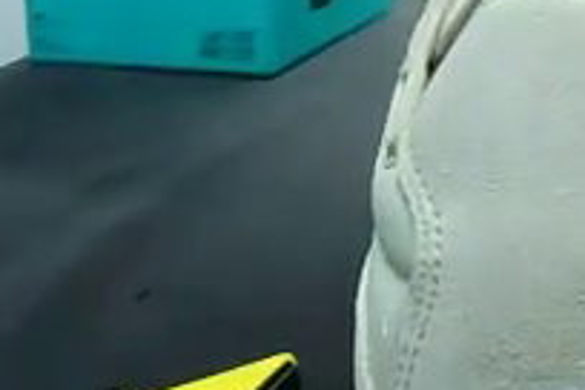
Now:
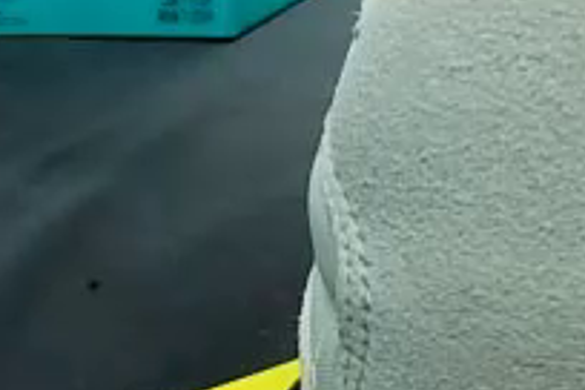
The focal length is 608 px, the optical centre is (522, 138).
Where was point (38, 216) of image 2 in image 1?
[89, 230]
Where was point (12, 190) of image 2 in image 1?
[63, 206]
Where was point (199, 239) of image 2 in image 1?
[241, 257]
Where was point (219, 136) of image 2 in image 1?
[260, 165]
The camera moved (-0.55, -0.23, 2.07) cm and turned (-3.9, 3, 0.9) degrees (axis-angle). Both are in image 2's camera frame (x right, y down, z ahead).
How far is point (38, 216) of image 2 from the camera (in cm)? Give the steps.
Same point in image 1: (89, 230)
Lens distortion: too large to triangulate
Depth by eye: about 18.5 cm
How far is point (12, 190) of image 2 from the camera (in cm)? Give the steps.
Same point in image 1: (63, 206)
Lens distortion: too large to triangulate
Depth by eye: about 19.6 cm
